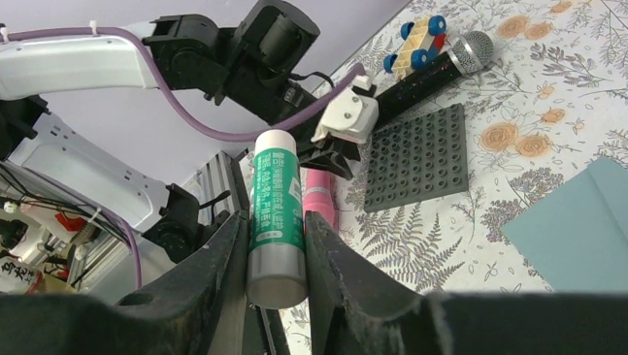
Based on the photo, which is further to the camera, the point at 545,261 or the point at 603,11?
the point at 603,11

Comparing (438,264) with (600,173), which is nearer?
(600,173)

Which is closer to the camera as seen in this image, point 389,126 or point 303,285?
point 303,285

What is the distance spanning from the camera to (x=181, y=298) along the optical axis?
71 mm

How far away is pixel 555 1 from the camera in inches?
21.30

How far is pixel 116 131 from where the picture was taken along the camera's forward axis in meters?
0.829

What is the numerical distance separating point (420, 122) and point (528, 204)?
7.19 inches

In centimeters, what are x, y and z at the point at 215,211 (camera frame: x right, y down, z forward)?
(-18.4, 6.4, 77.3)

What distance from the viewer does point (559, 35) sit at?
1.665 feet

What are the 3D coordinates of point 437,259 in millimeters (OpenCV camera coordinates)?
(124, 83, 442)

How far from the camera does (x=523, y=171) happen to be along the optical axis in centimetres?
43.8

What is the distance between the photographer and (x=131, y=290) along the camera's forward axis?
0.825m

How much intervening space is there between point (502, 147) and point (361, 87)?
174 millimetres

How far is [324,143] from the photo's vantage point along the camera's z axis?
1.510ft

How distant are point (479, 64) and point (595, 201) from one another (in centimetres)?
22.5

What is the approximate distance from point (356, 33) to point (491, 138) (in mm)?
471

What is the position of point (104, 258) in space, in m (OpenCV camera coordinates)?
(-0.525, 0.203, 1.012)

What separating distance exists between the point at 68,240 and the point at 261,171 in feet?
3.664

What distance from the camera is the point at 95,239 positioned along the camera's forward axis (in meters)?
1.125

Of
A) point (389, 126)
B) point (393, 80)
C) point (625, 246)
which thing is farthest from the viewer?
point (393, 80)

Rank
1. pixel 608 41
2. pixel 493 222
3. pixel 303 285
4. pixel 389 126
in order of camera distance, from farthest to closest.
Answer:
pixel 389 126, pixel 608 41, pixel 493 222, pixel 303 285

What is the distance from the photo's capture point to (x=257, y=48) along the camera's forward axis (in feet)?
1.408

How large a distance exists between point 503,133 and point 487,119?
0.032 metres
